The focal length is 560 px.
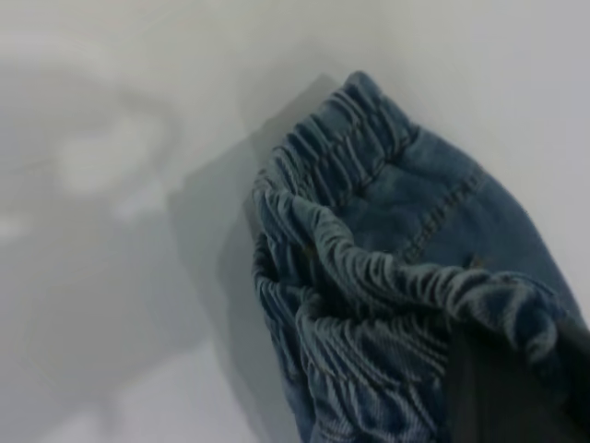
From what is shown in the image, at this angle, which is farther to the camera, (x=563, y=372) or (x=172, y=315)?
(x=172, y=315)

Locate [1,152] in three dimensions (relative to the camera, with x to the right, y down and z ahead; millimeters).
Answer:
(-105, -27, 201)

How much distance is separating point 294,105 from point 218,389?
13.1cm

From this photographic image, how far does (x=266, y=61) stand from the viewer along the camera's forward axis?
25.3cm

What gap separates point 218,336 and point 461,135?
173mm

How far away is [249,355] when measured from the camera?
0.25m

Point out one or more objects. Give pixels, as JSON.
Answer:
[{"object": "waistband", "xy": [369, 278]}]

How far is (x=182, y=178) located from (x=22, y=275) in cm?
7.0

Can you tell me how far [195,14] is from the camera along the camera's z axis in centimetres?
23.6

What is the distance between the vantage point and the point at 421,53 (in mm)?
299

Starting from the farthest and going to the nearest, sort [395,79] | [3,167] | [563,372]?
[395,79] > [3,167] > [563,372]

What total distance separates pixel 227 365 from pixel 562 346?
0.16 metres

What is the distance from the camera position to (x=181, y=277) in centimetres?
23.4

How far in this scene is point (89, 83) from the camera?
216 mm

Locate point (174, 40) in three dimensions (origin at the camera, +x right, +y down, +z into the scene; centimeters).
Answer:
(-5.2, -7.7, 23.2)

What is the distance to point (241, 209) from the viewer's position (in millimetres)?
247

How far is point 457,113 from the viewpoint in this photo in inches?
12.32

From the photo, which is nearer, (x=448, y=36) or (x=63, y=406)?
(x=63, y=406)
